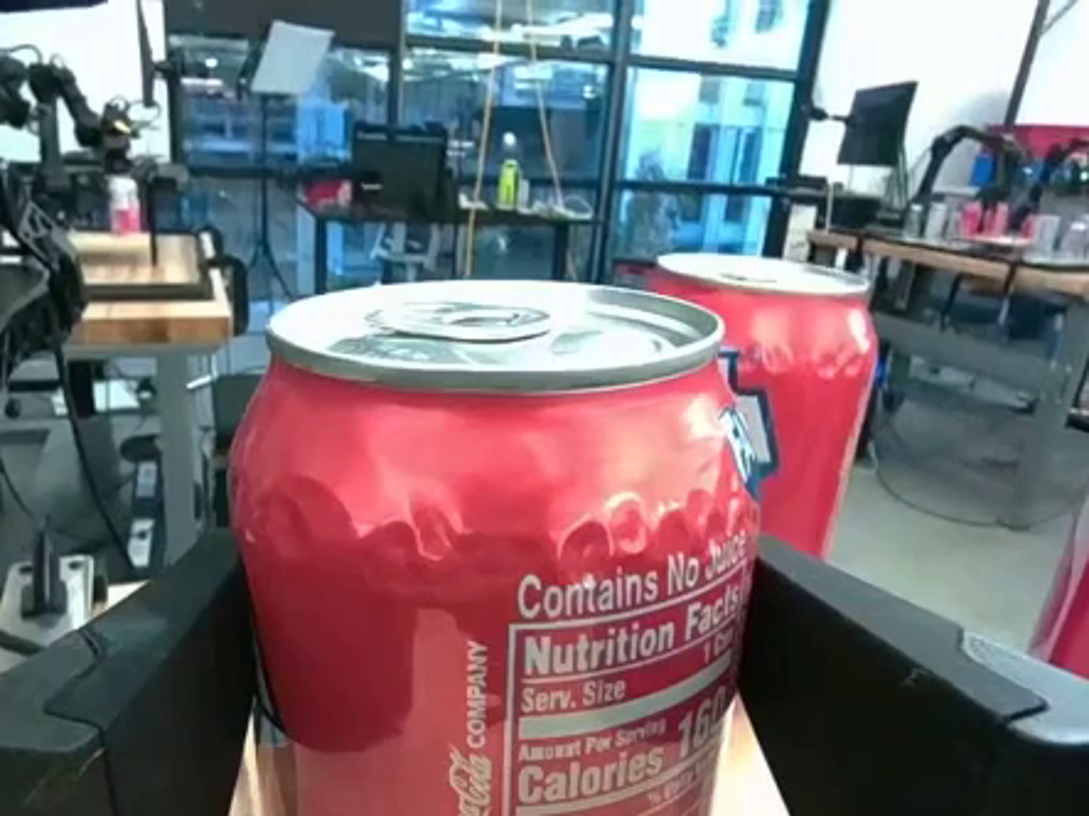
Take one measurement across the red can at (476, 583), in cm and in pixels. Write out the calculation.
Physical size ≈ 5.2 cm
Endpoints: (251, 583), (748, 583)
Apparent size = 748 − 251 = 497 px
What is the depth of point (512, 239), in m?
4.555
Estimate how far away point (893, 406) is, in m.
3.407
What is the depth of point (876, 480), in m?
3.064
